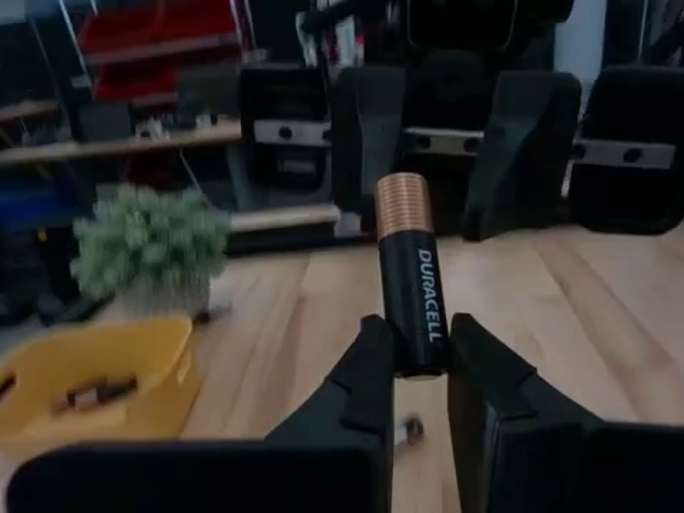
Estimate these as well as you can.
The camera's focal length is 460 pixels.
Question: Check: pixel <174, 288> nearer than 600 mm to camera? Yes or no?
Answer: yes

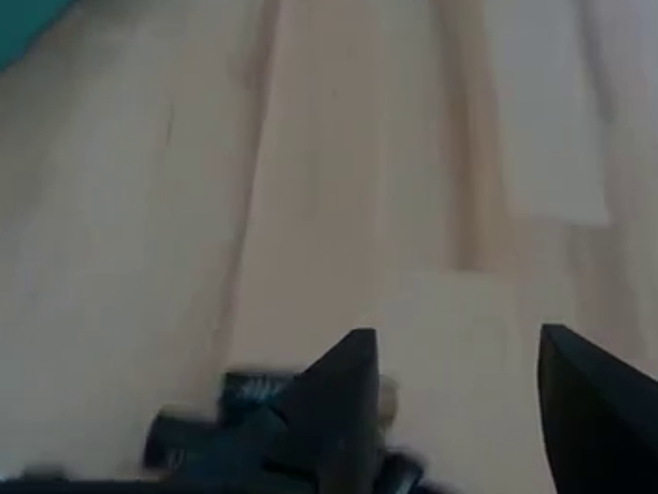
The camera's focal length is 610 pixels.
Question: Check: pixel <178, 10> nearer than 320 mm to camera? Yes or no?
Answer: yes

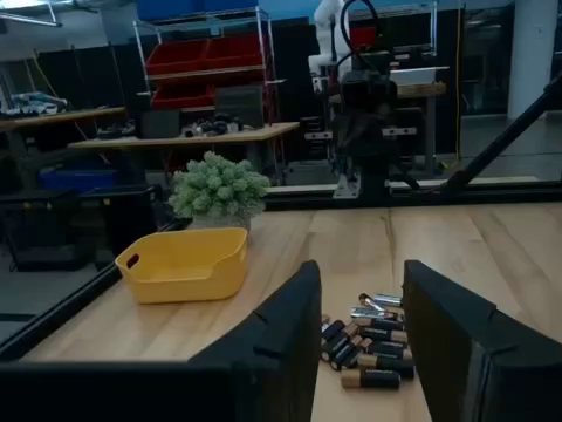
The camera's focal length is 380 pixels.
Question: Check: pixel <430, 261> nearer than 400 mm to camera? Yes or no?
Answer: no

